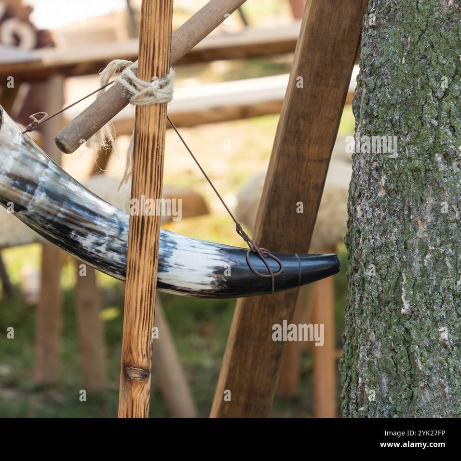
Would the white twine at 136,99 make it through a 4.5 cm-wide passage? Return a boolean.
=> False
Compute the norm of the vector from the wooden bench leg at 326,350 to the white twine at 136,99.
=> Approximately 86 cm
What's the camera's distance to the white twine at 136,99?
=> Approximately 125 cm
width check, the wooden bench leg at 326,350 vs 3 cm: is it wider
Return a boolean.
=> True
